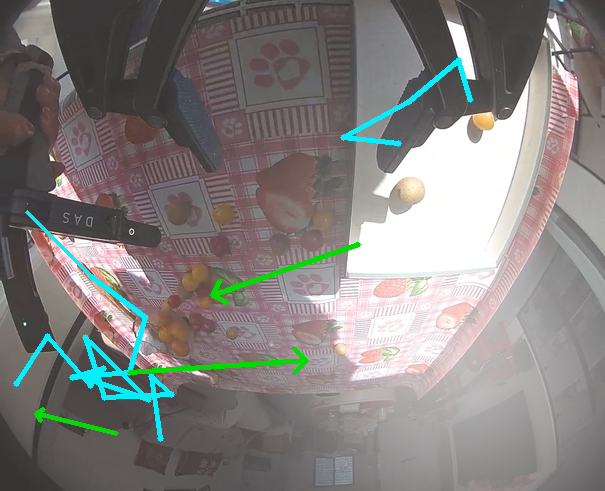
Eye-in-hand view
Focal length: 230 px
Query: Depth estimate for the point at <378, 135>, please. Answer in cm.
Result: 17.7
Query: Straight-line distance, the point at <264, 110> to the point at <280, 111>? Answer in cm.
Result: 1.4
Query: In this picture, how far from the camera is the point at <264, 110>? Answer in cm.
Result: 17.2
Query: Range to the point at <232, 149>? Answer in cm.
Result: 19.3
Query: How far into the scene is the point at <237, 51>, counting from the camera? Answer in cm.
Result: 14.1
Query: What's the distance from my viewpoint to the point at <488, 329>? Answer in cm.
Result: 145.5
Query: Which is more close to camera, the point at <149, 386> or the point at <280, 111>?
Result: point at <280, 111>
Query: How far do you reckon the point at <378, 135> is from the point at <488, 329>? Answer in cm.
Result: 228.6
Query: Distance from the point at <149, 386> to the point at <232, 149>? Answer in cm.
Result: 132.3
